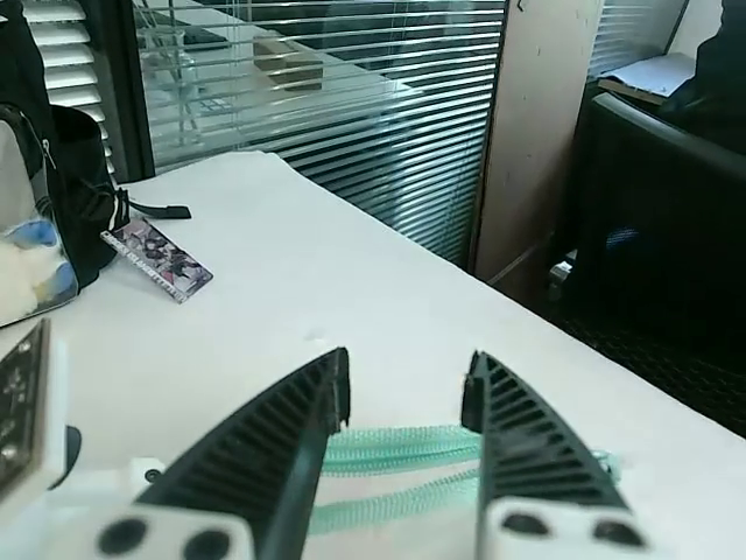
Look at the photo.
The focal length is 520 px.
What's the spatial distance between the tag located at (159, 259) and the dark bag located at (47, 175)?
a. 0.129 metres
b. 0.020 metres
c. 0.069 metres
d. 0.037 metres
Answer: a
Quick one: depth of the dark bag?
a. 0.209 metres
b. 0.864 metres
c. 0.425 metres
Answer: c
Work out how long the tag is.
a. 0.013 metres
b. 0.025 metres
c. 0.101 metres
d. 0.050 metres
Answer: c
